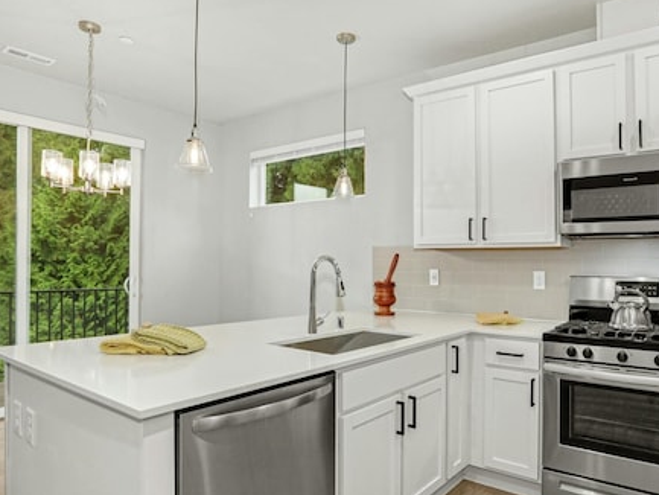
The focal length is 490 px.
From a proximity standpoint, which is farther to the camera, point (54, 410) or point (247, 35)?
point (247, 35)

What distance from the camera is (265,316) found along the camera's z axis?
4988 millimetres

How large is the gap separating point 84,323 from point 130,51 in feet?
8.64

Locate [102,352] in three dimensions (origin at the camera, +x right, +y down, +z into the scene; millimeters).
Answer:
(-881, 417, 2019)

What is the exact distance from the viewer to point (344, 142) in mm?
4322

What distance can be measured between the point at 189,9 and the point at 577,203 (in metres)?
2.55

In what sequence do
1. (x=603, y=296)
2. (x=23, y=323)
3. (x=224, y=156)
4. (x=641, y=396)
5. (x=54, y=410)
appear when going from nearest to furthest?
1. (x=54, y=410)
2. (x=641, y=396)
3. (x=603, y=296)
4. (x=23, y=323)
5. (x=224, y=156)

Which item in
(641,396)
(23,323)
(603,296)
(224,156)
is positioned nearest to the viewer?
(641,396)

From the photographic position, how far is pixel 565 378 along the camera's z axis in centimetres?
233

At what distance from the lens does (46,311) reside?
4790 millimetres

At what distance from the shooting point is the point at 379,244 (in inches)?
158

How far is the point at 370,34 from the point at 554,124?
133 centimetres

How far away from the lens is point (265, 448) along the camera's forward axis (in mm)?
1589

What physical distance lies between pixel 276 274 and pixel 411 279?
5.32 ft

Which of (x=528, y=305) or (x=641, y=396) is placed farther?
(x=528, y=305)

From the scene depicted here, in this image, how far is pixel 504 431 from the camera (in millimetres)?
2584

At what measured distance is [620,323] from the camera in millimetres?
2505

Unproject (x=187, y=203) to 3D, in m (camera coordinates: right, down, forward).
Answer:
(-1.43, -0.44, 5.23)

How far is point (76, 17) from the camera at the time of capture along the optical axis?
129 inches

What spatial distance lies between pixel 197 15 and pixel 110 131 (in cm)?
214

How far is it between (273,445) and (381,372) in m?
0.63

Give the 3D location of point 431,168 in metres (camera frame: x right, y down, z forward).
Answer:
(0.71, -0.54, 3.29)
